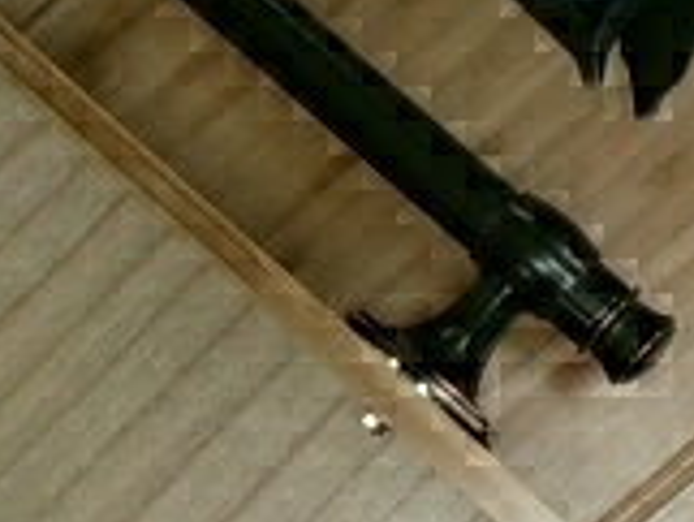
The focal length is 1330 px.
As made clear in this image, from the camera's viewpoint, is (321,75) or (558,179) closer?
(321,75)

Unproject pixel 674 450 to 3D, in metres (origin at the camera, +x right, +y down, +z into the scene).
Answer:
(0.105, 0.061, 0.423)

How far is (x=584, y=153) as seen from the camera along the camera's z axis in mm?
442

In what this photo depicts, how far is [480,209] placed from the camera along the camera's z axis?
1.210 feet

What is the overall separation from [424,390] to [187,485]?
115 millimetres

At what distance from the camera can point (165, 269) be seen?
0.432 m

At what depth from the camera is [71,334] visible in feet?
1.414

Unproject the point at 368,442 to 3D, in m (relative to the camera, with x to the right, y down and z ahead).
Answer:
(0.007, 0.057, 0.418)

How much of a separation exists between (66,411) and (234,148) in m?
0.103

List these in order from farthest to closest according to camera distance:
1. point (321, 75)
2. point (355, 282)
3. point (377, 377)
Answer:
1. point (355, 282)
2. point (321, 75)
3. point (377, 377)

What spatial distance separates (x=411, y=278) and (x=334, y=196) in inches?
1.49

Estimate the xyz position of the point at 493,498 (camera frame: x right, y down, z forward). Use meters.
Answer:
(0.036, 0.059, 0.327)

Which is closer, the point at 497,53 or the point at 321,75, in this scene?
the point at 321,75

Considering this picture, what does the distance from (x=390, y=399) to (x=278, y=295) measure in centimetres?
3.9

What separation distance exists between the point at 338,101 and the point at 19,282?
12.9 cm

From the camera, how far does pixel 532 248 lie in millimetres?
363

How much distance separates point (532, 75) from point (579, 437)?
0.122 metres

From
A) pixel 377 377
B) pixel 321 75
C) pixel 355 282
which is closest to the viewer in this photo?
pixel 377 377

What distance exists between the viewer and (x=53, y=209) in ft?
1.435

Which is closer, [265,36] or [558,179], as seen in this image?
[265,36]

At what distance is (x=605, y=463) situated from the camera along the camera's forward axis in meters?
0.424

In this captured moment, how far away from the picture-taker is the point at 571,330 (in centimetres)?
36.3

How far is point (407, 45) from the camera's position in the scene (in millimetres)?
453
